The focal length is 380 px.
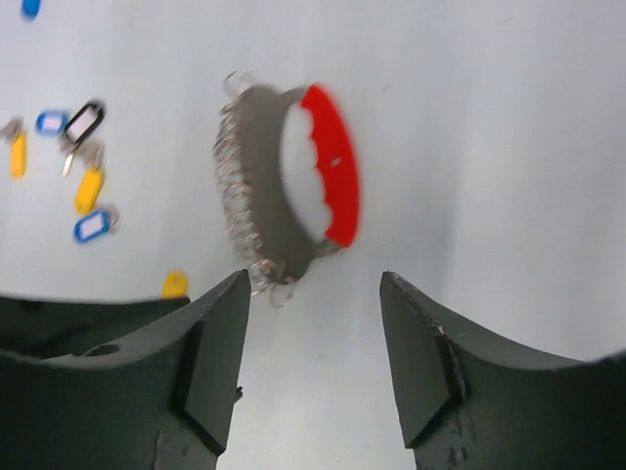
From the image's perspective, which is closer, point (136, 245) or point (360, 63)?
point (360, 63)

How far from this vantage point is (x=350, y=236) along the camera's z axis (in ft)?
0.84

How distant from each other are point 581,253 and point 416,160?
0.11 metres

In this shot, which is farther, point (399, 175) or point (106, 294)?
point (106, 294)

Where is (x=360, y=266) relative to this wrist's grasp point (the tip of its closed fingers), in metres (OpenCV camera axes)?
(0.030, 0.003, 0.107)

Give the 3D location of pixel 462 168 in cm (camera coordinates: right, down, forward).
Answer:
(8.9, -4.2, 23.4)

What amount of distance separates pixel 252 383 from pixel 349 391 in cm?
7.5

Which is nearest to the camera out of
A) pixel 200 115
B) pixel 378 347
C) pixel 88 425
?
pixel 88 425

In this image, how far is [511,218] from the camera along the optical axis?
0.22 m

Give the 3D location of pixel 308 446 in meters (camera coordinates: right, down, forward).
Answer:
(-0.006, 0.147, 0.266)

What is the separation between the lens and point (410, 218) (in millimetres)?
245

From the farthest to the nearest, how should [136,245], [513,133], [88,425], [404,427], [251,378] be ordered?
1. [136,245]
2. [251,378]
3. [513,133]
4. [404,427]
5. [88,425]

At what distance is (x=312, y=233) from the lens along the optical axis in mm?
269

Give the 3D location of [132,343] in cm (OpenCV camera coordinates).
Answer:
(-3.9, 2.3, 8.1)

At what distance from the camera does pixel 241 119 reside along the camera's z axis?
294 millimetres

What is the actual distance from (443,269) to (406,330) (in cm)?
13.9

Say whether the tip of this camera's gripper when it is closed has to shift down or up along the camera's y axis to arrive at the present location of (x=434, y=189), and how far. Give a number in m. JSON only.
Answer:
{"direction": "up", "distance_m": 0.047}

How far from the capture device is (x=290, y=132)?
0.915 feet

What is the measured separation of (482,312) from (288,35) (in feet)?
0.77

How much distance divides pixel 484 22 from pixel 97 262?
362 mm

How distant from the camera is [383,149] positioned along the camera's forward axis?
253 millimetres

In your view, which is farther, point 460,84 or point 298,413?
point 298,413

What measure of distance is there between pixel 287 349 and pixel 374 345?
0.06m

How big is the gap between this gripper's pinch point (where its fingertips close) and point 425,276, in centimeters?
11.5

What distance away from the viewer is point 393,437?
245 millimetres

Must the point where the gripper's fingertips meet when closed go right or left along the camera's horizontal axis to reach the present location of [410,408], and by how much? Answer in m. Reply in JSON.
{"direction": "right", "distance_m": 0.027}

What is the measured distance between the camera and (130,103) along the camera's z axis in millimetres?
339
